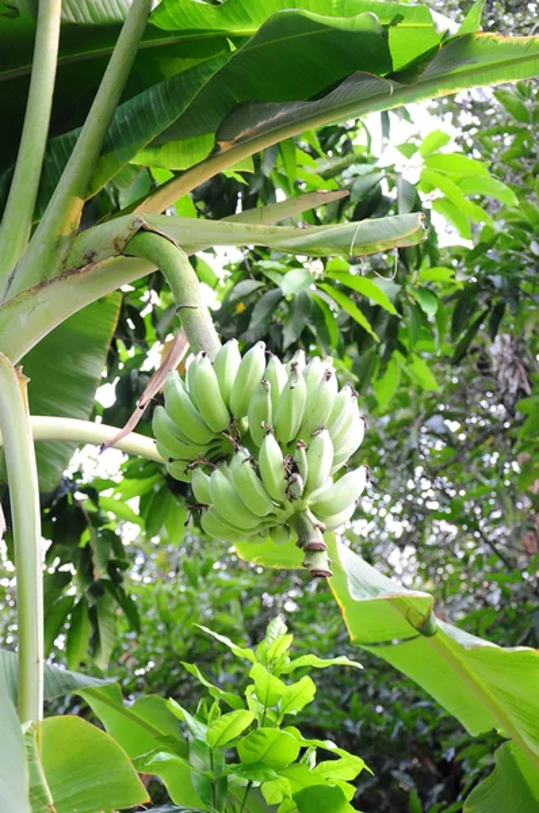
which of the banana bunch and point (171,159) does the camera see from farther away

point (171,159)

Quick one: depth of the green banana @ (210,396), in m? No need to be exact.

around 2.1 metres

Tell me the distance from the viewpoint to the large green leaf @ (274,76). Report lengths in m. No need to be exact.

around 2.7 metres

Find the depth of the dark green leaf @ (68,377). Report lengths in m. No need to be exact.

around 3.2 metres

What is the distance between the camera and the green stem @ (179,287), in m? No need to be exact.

around 2.1 metres

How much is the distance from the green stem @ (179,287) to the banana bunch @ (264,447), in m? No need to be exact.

around 0.3 metres

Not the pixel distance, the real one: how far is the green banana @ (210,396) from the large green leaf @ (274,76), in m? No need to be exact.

around 0.9 metres

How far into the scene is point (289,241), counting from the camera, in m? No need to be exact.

around 2.3 metres

